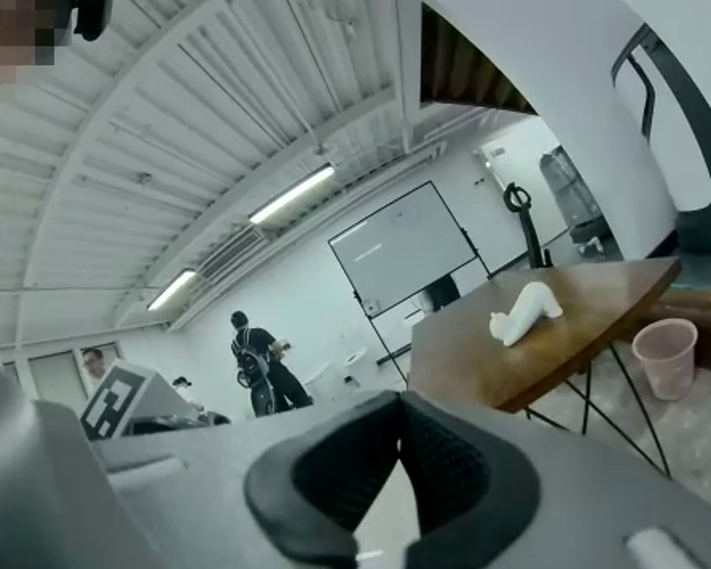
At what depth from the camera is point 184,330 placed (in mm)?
4622

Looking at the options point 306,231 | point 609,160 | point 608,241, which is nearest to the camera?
point 609,160

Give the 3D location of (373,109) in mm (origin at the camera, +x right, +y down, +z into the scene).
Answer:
(131, -1852, 2199)

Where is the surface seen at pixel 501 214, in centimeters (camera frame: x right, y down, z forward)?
(231.7, -113.5, 331.7)

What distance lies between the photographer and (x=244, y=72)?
143.3 centimetres

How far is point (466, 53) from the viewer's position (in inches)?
62.40

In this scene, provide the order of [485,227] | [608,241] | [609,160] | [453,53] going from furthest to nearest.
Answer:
[485,227]
[453,53]
[608,241]
[609,160]

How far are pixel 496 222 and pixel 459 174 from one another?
1.00 m

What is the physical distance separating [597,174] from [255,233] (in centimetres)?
376.2

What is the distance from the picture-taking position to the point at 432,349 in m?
0.71

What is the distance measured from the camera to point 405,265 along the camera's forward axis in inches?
88.15

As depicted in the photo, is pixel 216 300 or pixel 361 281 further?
pixel 216 300

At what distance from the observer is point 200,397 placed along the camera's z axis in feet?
14.95

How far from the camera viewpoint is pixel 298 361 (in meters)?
4.03

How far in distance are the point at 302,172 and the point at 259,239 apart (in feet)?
3.87

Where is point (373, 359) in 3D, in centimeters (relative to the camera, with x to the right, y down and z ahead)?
(24.7, 109.2, 343.8)

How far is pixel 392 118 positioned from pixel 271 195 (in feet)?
6.20

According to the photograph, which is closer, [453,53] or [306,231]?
[453,53]

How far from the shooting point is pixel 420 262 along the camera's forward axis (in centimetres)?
220.3

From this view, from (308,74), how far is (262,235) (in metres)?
2.33

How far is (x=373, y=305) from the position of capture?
2.33 m

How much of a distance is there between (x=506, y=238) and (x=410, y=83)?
268.0 centimetres

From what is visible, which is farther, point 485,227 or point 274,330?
point 274,330
